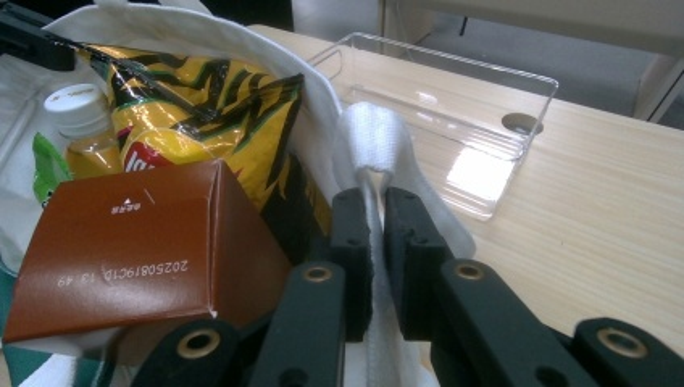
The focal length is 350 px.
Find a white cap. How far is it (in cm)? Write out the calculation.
Position in the image: (75, 105)
Edge pixels: (69, 88), (85, 135)
Span in pixels = sqrt((85 - 69)^2 + (135 - 88)^2) = 50 px
Physical span: about 2.8 cm
Depth = focal length * physical span / span in pixels = 350 * 2.8 / 50 = 19.6 cm
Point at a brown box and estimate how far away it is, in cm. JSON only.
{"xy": [155, 255], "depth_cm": 10.2}
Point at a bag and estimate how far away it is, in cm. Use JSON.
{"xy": [350, 142], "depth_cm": 11.7}
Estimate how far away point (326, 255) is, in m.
0.080
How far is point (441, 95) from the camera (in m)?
0.491
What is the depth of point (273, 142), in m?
0.160
